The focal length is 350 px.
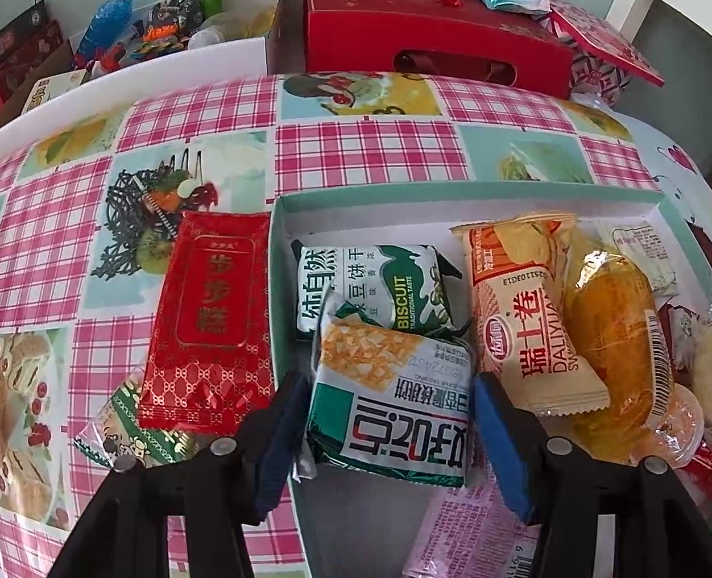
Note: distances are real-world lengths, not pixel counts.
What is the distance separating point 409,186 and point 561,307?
0.307 ft

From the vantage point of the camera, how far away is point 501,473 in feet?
0.248

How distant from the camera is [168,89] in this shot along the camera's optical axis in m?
0.244

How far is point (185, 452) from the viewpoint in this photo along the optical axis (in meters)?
0.113

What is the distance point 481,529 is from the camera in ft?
0.291

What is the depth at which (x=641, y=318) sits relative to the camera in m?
0.109

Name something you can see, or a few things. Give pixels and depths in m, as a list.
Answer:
- worktop [366,149]: 0.211 m
- small green sachet [123,421]: 0.116 m
- teal box [503,192]: 0.179 m
- green biscuit packet [372,285]: 0.141 m
- green-and-white cracker packet [396,411]: 0.102 m
- red packet [208,314]: 0.136 m

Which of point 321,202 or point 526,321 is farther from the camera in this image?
point 321,202

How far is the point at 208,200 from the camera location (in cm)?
19.0

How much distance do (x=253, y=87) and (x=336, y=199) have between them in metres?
0.146

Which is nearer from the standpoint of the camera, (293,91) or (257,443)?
(257,443)

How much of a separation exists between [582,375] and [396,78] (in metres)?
0.253

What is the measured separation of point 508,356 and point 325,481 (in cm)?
8.8

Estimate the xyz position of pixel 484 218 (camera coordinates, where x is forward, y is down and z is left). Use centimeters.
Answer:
(19.1, -4.1, -7.4)

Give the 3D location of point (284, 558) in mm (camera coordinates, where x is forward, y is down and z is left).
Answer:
(112, 112, 33)

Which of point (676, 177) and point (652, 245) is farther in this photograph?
point (676, 177)

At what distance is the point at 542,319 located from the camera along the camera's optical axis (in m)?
0.119

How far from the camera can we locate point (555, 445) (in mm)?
70
